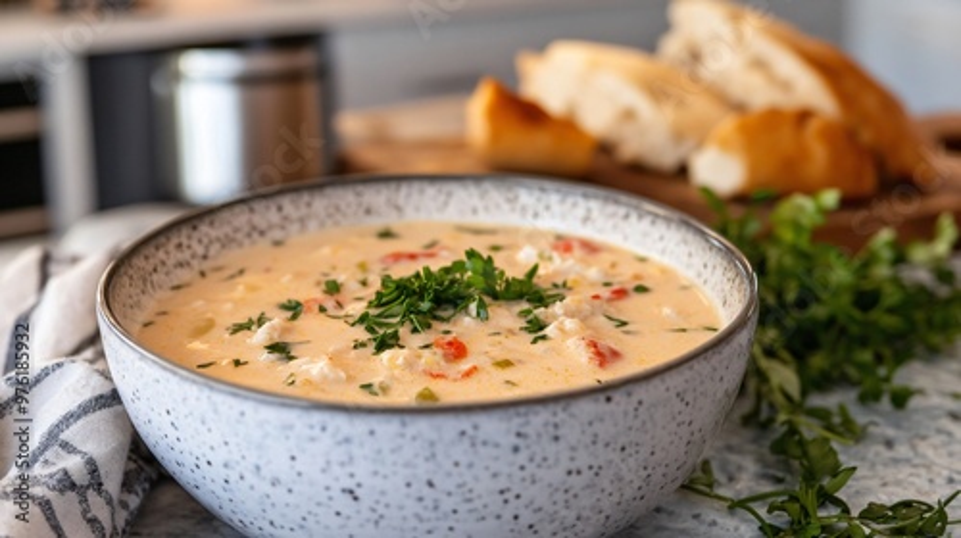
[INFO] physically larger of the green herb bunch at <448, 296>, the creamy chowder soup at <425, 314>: the creamy chowder soup
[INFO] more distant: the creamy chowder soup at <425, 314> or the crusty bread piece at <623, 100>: the crusty bread piece
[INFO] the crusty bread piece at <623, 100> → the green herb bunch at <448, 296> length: 17.1 inches
